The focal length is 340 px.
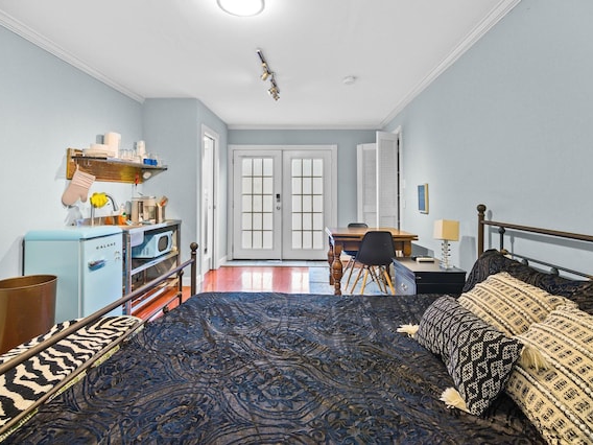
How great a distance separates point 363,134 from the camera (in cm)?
625

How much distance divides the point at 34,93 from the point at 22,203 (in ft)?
3.05

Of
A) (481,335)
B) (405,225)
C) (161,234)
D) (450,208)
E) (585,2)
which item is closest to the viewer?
(481,335)

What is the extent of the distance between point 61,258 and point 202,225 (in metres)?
2.10

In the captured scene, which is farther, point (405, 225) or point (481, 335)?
point (405, 225)

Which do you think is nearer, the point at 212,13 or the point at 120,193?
the point at 212,13

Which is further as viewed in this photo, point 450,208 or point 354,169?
point 354,169

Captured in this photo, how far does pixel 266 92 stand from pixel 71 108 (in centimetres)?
211

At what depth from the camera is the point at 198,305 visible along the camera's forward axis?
2.00 meters

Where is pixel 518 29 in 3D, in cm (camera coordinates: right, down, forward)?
(140, -122, 213)

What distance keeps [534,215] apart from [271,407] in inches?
73.4

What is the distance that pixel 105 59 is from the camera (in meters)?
3.37

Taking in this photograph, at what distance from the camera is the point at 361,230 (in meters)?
4.41

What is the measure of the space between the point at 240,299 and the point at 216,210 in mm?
3870

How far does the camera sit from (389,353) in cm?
137

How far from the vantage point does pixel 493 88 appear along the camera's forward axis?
7.92ft

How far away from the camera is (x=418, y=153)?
4.18m

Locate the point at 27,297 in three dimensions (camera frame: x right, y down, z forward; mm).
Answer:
(-1856, 516, 2412)

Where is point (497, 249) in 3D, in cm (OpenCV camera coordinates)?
(143, 19, 240)

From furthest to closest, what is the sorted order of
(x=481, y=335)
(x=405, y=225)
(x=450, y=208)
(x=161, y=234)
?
(x=405, y=225) > (x=161, y=234) > (x=450, y=208) > (x=481, y=335)

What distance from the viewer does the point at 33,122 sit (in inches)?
115

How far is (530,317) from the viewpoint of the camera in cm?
131

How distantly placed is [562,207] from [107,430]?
2.17 meters
